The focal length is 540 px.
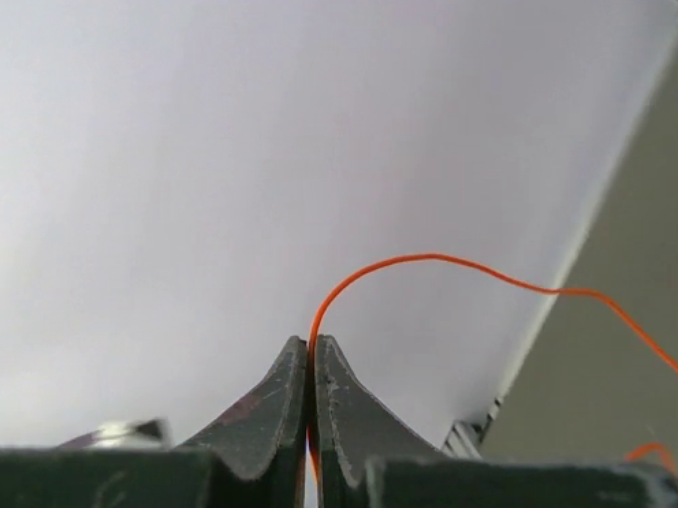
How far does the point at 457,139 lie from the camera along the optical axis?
2.448ft

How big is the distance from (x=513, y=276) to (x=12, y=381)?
2.473 feet

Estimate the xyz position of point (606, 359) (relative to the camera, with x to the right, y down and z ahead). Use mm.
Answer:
(330, 131, 662)

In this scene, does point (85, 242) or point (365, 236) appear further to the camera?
point (365, 236)

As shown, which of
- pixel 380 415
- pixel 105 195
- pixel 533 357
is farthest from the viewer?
pixel 533 357

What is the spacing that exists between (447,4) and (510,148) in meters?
0.212

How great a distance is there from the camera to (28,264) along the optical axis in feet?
2.239

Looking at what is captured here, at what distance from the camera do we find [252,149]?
2.275 feet

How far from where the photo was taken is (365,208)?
2.472 feet

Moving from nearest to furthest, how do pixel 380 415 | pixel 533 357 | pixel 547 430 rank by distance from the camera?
pixel 380 415 < pixel 547 430 < pixel 533 357

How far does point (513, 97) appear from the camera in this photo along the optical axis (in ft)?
2.435

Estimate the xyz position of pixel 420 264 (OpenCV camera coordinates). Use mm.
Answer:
(121, 16, 802)

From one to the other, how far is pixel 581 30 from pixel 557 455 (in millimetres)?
566

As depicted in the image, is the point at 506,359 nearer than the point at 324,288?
No

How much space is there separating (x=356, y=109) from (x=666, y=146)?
0.385 metres

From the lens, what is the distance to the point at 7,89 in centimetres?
61.1

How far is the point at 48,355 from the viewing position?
731 mm

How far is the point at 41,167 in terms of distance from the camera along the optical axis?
2.121 ft

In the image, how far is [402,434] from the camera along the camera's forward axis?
8.1cm

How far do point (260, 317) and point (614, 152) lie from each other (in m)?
0.557

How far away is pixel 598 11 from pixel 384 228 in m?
0.404

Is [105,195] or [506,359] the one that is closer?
[105,195]

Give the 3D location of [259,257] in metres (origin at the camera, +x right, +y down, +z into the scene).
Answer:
(-0.112, 0.005, 0.745)
